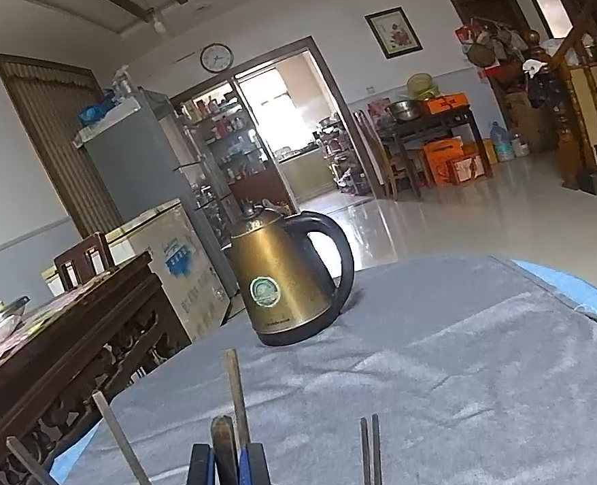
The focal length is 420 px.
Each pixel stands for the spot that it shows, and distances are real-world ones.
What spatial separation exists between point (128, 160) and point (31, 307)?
5.046 feet

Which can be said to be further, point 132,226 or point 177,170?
point 177,170

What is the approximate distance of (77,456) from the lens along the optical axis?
54.1 centimetres

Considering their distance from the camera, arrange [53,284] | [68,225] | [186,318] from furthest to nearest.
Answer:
1. [68,225]
2. [186,318]
3. [53,284]

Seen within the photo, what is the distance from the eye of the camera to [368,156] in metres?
4.769

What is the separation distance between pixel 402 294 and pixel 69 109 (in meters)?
3.382

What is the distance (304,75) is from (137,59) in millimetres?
1940

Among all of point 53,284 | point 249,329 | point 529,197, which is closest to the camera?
point 249,329

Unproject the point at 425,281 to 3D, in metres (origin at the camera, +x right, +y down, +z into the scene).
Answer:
(0.225, 0.060, 0.711)

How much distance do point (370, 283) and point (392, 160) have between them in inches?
157.79

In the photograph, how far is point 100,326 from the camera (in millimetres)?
817

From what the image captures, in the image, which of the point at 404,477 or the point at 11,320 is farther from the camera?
the point at 11,320

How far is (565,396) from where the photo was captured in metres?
0.336

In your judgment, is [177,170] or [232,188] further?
[232,188]

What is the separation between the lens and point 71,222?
251.7 centimetres

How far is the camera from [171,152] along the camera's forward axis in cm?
300.7

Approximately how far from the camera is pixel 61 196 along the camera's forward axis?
2.511 m

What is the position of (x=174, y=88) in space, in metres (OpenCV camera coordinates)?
(-1.358, -1.891, 4.605)

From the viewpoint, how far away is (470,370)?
43.6cm

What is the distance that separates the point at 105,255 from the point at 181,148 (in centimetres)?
208.1

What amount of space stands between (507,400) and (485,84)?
5.026 m

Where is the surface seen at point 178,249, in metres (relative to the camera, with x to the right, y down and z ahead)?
(-0.714, 0.034, 2.445)

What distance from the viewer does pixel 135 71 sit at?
14.737ft
